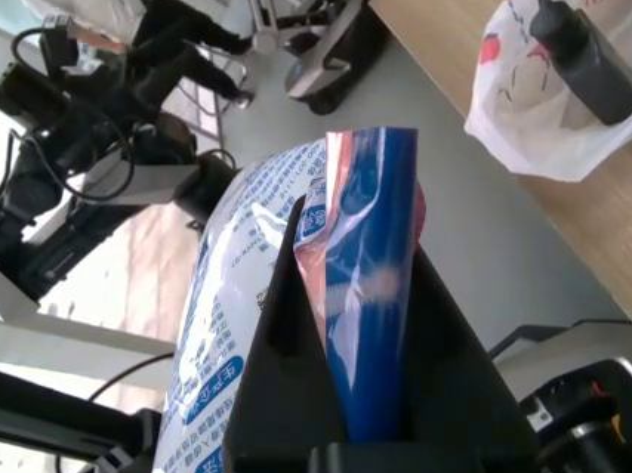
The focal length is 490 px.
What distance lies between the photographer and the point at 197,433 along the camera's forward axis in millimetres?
116

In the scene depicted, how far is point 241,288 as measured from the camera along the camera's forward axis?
13.1 centimetres

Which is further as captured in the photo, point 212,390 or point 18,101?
point 18,101

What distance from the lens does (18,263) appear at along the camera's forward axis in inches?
23.90

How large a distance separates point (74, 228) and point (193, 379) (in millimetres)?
549

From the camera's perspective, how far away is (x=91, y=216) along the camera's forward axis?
596 mm

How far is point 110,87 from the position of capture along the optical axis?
0.55 m

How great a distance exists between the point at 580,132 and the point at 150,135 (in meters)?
0.46

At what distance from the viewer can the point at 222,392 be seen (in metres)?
0.12

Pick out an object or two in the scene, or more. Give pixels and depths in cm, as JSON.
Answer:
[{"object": "pouch", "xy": [258, 253], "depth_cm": 13.5}]

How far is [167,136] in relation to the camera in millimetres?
593

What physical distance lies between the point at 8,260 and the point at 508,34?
0.62 meters

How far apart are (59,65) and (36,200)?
16.0 centimetres

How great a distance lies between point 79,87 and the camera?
21.19 inches

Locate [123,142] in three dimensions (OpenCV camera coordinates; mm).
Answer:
(-225, -110, 555)

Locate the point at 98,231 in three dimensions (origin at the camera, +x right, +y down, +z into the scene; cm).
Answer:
(-27.9, -0.7, 60.8)
